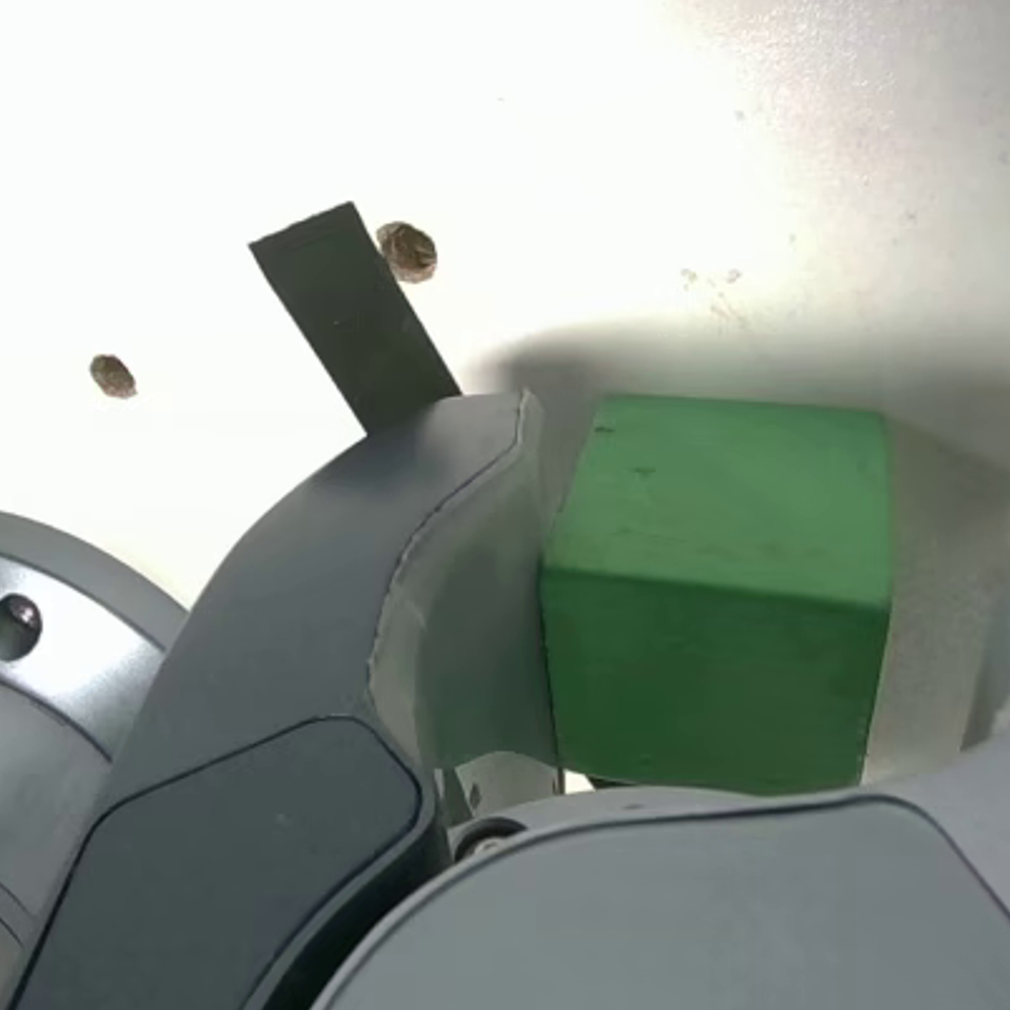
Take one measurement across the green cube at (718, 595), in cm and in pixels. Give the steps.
True size ≈ 4.0 cm
Edge pixels: (540, 584), (889, 607)
Size in pixels = sqrt((889 - 540)^2 + (607 - 584)^2) = 350 px
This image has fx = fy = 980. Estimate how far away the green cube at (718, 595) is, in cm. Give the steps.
Depth = focal length * true size / size in pixels = 980 * 4.0 / 350 = 11.2 cm
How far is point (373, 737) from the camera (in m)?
0.07
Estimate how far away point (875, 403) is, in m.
0.14
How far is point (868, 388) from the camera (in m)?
0.13
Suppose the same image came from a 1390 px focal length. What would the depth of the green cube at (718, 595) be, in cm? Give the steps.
Depth = focal length * true size / size in pixels = 1390 * 4.0 / 350 = 15.9 cm
